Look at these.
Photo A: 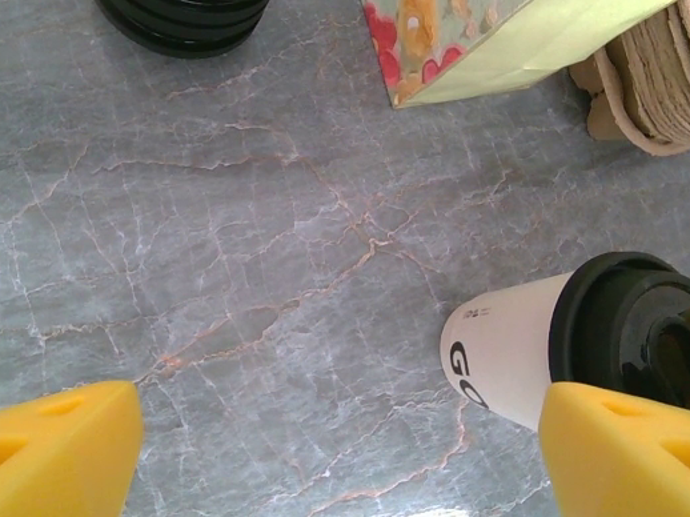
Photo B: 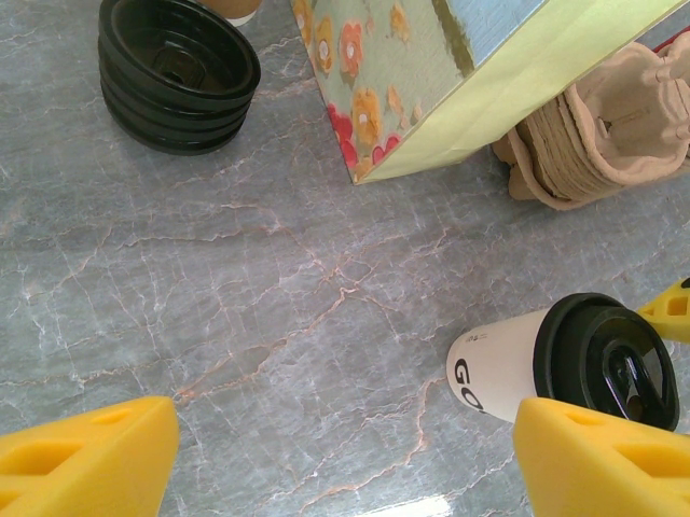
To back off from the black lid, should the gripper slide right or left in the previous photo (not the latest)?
Left.
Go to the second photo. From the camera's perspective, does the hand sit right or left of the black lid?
Left.
